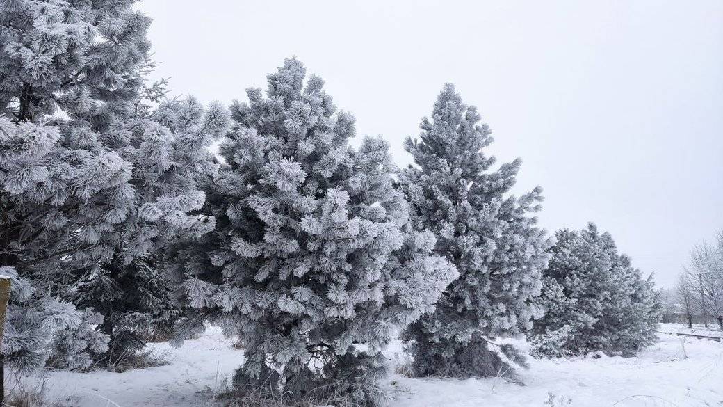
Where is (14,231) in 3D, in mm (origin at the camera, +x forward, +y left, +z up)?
(4508, 3888, -312)

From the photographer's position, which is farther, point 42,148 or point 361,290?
point 361,290

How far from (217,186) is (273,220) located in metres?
1.04

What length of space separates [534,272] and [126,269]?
809 cm

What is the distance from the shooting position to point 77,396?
5.42 meters

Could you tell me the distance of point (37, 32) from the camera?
3.45m

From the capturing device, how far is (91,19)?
4250 mm

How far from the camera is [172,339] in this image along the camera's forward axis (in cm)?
536

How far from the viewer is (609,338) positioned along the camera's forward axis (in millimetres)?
12703

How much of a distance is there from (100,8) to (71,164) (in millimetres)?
2146

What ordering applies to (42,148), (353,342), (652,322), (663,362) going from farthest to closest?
(652,322)
(663,362)
(353,342)
(42,148)

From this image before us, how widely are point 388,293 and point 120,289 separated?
580 cm

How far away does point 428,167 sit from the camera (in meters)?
9.05

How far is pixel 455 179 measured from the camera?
8531 mm

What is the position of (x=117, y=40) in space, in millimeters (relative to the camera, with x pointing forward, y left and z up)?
(3982, 2415, 1612)

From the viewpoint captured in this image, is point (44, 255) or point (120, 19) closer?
point (120, 19)

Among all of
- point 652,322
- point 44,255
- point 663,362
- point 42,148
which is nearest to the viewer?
point 42,148

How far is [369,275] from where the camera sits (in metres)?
4.97

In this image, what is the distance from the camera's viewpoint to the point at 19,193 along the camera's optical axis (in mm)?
3225

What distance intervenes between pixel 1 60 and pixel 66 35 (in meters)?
0.74

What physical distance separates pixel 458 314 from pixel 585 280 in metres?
6.98

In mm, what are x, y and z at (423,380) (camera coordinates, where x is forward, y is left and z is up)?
(7633, -1182, -3367)

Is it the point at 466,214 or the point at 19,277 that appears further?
the point at 466,214
